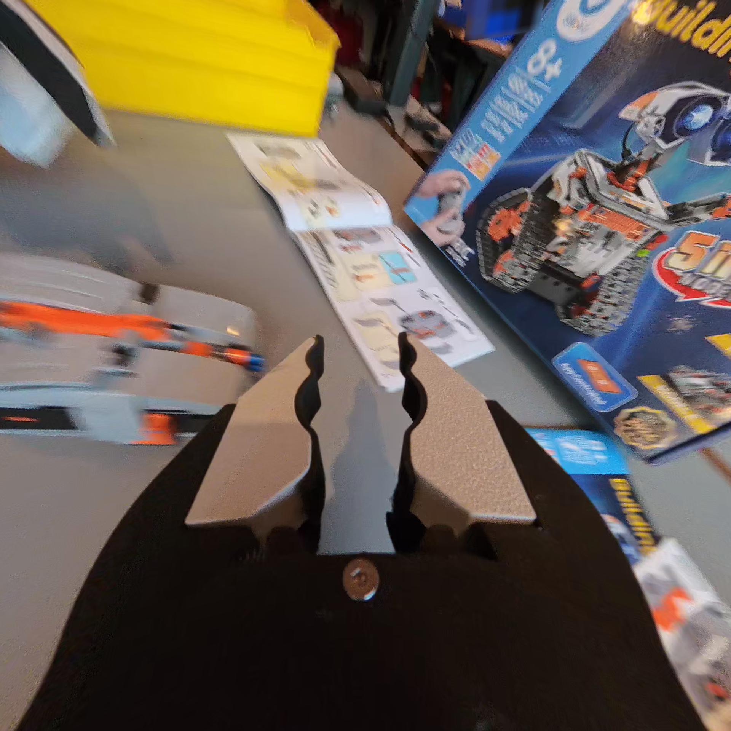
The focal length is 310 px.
The nearer to the camera, of point [304, 195] and point [660, 564], is point [660, 564].
The distance from the camera to point [553, 452] is 23.2 cm.
From the viewpoint, point [273, 363] is farther than point [313, 468] by approximately 14.1 cm.
